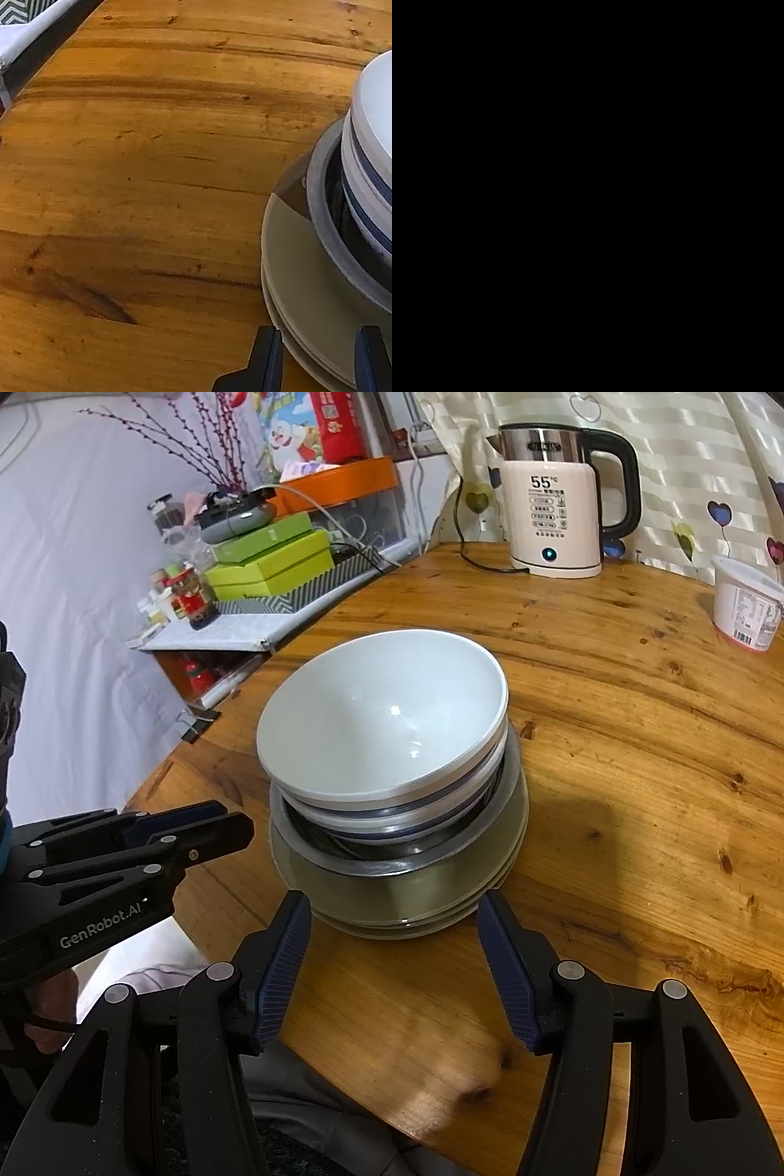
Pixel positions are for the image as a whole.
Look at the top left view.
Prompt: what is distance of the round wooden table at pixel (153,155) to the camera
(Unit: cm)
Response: 26.6 cm

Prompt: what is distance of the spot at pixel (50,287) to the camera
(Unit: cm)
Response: 21.2 cm

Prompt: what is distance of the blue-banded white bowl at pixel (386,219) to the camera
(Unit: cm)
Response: 11.4 cm

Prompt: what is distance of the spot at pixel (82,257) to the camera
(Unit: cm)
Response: 22.2 cm

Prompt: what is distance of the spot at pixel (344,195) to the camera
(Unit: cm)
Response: 14.8 cm

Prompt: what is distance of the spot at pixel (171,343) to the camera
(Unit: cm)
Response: 18.6 cm

